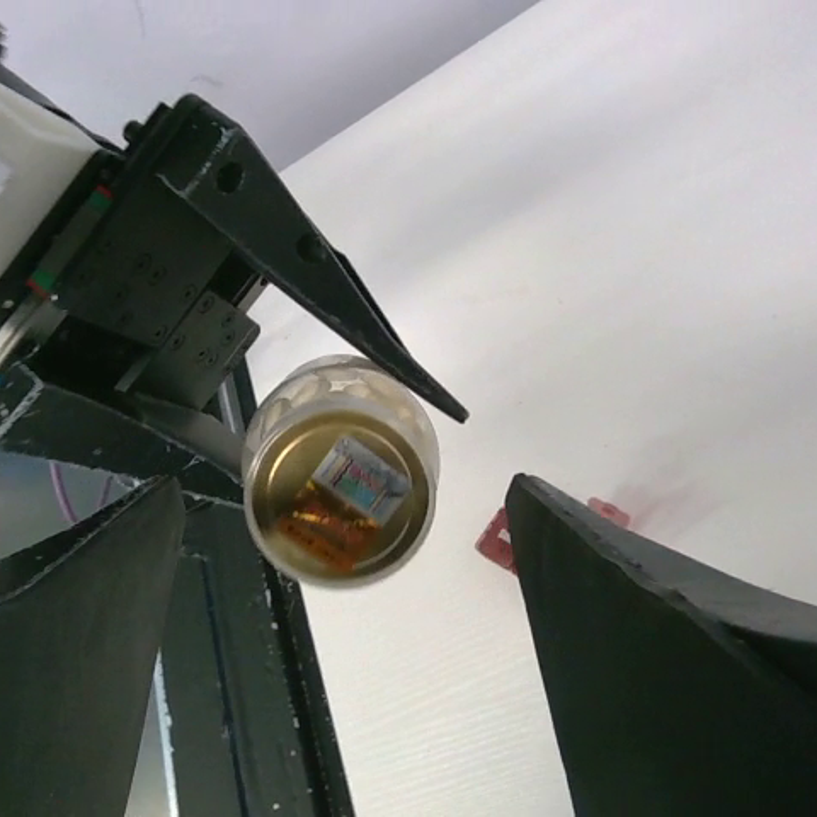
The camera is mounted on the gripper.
What's the distance from my viewpoint to the bottle at (342, 477)?
A. 36 centimeters
B. 22 centimeters
C. 14 centimeters
C.
